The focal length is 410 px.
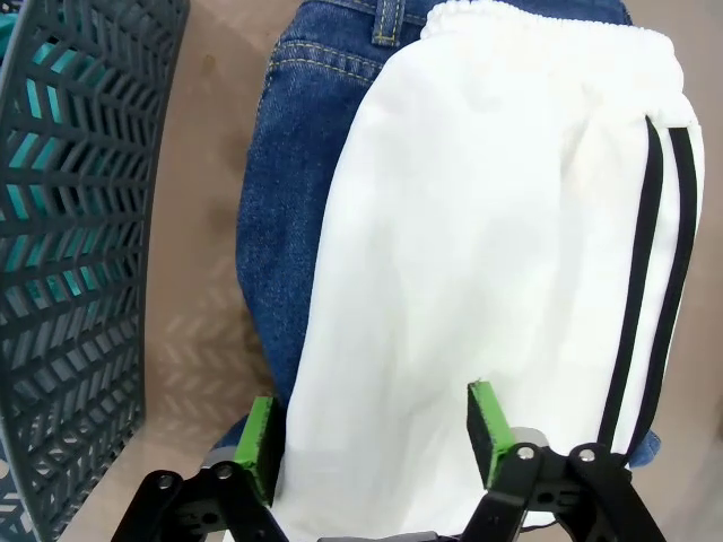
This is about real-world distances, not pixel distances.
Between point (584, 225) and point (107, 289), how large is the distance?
8.99 inches

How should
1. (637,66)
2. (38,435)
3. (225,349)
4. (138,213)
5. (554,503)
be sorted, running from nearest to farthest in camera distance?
(554,503) → (38,435) → (637,66) → (138,213) → (225,349)

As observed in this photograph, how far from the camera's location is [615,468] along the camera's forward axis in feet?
0.263

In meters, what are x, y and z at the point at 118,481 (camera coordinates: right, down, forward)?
(-0.178, 0.153, 0.235)

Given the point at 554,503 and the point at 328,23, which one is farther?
the point at 328,23

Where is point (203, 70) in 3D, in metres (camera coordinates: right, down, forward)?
(-0.090, -0.117, 0.203)

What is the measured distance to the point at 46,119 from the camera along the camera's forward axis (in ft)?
0.352

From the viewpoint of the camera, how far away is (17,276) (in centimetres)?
10.5

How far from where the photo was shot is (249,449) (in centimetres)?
10.5

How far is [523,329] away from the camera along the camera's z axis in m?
0.156

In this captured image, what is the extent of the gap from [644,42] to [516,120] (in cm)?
10.2

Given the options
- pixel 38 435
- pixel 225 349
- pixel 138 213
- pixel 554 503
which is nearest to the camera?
pixel 554 503

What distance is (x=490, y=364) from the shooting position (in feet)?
0.506

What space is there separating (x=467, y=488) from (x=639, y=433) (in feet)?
0.363

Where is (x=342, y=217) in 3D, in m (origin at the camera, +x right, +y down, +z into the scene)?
(-0.006, -0.018, 0.130)

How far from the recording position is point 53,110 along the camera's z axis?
0.360 feet

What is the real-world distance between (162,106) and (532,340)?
0.749ft

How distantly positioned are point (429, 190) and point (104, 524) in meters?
0.346

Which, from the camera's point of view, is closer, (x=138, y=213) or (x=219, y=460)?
(x=219, y=460)

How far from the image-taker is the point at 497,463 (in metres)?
0.097

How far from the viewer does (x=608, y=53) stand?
0.497 feet

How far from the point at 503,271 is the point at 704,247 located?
207 mm

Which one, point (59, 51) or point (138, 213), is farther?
point (138, 213)
